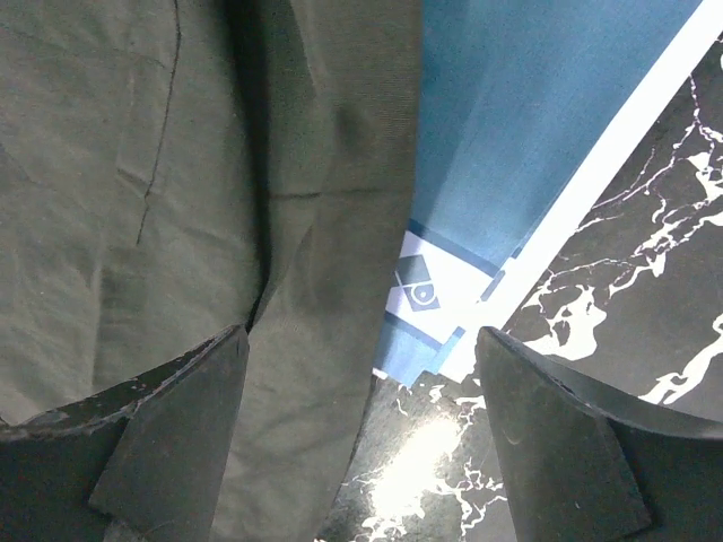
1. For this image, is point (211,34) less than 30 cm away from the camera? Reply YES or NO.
YES.
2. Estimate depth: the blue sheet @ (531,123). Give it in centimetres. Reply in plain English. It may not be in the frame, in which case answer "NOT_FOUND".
Somewhere near 16.9 cm.
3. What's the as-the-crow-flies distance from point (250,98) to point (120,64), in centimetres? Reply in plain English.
~5.5 cm
